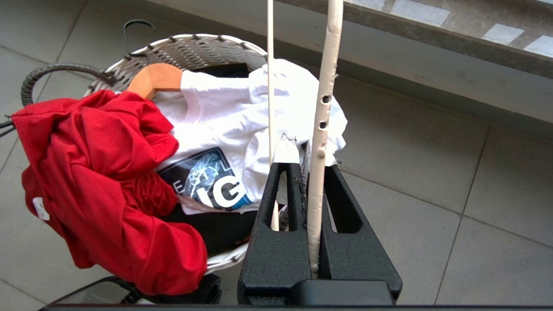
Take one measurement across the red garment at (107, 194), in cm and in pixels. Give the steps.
Physical size ≈ 24.5 cm
Edges: (82, 99), (130, 281)
Size in pixels = √((130 - 82)² + (281 - 99)²) = 188 px
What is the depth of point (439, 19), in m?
0.44
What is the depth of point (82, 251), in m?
0.35
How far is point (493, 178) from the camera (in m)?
0.65
